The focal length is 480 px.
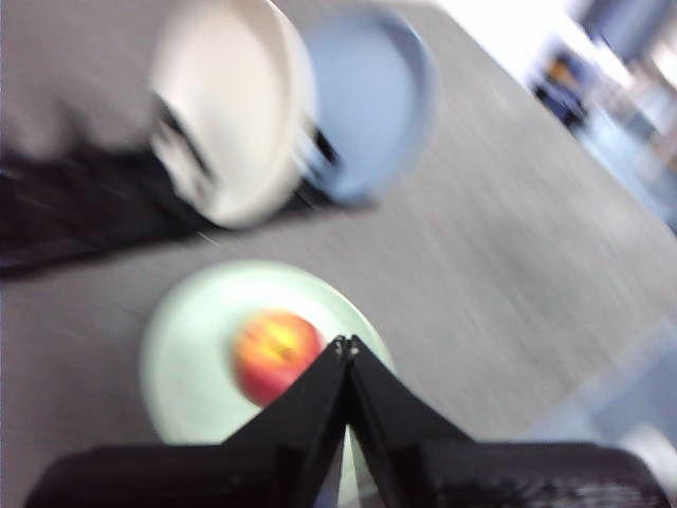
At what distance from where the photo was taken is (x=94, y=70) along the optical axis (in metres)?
0.575

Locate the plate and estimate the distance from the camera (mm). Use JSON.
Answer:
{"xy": [185, 348], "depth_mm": 398}

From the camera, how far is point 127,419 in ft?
1.175

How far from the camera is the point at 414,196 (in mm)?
645

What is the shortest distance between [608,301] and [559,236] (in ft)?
0.369

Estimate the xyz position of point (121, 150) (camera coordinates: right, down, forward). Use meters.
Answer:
(-0.236, -0.109, 0.505)

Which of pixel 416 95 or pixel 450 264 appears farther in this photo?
pixel 450 264

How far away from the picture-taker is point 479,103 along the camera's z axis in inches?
34.60

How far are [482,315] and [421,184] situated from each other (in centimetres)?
20.8

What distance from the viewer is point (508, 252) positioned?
2.106 ft

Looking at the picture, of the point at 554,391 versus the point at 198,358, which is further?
the point at 554,391

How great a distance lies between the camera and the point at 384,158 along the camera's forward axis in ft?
1.718

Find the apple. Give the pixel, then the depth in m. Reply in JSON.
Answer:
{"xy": [272, 355], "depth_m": 0.357}

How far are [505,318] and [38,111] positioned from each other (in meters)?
0.559

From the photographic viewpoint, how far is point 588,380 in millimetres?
550

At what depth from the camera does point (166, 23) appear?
68.6 centimetres

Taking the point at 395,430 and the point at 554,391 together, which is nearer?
the point at 395,430

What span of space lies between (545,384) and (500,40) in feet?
3.574

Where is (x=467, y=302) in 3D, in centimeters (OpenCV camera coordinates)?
(14.0, 5.5, 55.9)
